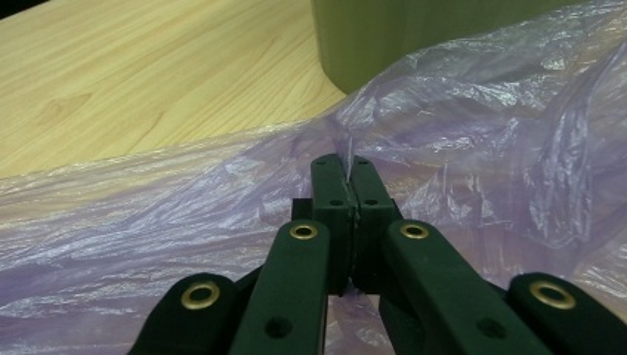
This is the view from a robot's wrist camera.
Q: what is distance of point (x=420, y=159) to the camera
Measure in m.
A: ~0.175 meters
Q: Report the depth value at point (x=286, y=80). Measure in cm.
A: ~22.6 centimeters
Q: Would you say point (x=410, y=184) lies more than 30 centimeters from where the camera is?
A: No
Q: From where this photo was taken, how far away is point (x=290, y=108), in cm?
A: ~20.8 centimeters
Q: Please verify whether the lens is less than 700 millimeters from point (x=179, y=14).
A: Yes
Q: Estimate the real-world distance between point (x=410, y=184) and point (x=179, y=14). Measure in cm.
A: ~26.4 centimeters
